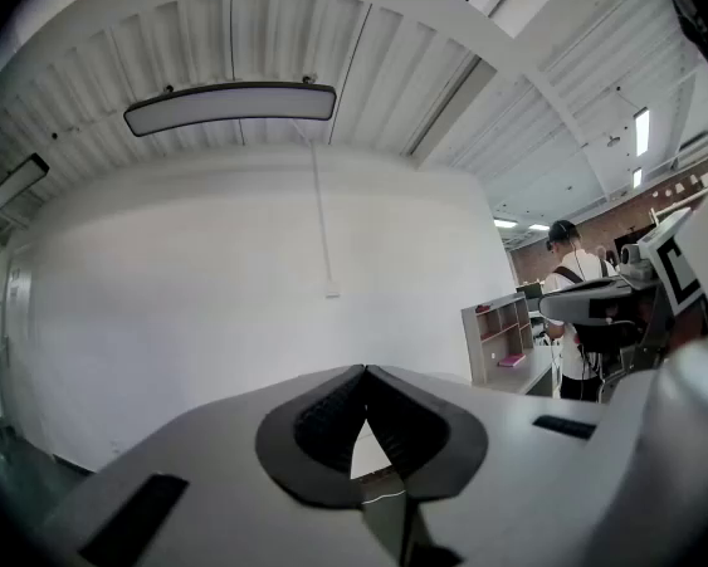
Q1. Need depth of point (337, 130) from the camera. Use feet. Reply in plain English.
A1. The distance between the lens and point (337, 130) is 4.2 feet.

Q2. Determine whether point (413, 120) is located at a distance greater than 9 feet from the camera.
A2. no

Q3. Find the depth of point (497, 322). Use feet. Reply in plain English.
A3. Point (497, 322) has a depth from the camera of 4.6 feet.

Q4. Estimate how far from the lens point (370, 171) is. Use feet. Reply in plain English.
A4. In camera coordinates, point (370, 171) has a depth of 4.7 feet.

